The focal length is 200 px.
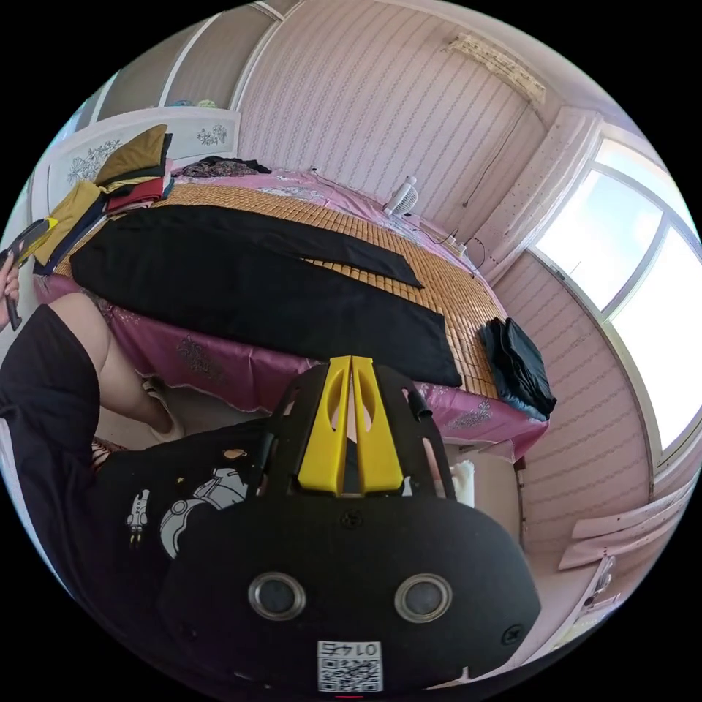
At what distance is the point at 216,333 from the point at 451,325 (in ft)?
1.876

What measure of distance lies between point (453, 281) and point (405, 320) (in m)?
0.549

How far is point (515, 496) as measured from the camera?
3.041 ft

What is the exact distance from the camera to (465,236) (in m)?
1.768

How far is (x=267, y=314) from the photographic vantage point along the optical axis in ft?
1.106

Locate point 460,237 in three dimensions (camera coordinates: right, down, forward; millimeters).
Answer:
(1155, -1296, 1794)

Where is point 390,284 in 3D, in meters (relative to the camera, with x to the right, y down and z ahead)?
(0.107, -0.208, 0.546)

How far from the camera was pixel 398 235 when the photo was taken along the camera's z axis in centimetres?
93.2

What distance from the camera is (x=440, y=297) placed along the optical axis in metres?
0.638

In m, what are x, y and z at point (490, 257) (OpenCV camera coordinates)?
(1.215, -0.887, 1.439)

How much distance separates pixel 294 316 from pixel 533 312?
168.9 centimetres

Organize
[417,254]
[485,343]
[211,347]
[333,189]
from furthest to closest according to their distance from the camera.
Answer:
[333,189], [417,254], [485,343], [211,347]

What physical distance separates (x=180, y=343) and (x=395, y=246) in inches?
33.03

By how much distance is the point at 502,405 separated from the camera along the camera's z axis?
44.7 centimetres

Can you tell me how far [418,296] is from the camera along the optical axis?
1.874 ft

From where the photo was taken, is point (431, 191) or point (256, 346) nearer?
point (256, 346)

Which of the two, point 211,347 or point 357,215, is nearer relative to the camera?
point 211,347

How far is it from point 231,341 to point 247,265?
0.190 m

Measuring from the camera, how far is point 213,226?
1.429 feet

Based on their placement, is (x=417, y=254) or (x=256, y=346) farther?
(x=417, y=254)

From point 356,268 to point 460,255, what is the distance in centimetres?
108.9

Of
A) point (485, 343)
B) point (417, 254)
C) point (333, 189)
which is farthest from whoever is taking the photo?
point (333, 189)

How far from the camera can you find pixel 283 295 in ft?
1.226
